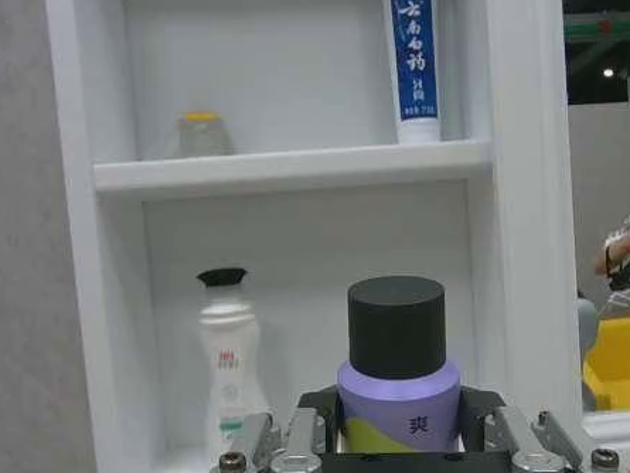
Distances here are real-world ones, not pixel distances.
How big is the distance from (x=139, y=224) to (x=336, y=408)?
0.31 meters

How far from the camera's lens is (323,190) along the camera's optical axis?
1.515 feet

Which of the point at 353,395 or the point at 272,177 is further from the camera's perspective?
the point at 272,177

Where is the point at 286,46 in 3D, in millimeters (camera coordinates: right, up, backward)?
(-21, 151, -460)

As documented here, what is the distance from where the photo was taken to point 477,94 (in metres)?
0.38

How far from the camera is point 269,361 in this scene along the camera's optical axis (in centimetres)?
46.5

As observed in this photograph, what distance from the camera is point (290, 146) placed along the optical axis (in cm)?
46.2

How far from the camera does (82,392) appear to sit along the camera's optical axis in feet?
1.57

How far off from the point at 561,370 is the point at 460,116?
0.21 m

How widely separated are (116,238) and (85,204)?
0.128 feet

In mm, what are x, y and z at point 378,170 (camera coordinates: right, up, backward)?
(43, 43, -369)

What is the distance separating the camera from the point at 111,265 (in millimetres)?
392

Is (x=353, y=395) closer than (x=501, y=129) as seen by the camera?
Yes

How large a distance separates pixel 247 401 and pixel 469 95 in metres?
0.27

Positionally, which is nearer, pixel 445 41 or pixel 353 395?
pixel 353 395

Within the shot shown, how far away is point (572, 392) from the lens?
0.34 meters

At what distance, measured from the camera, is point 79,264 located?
14.70 inches

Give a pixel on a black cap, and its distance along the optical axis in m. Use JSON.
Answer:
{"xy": [397, 370], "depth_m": 0.182}
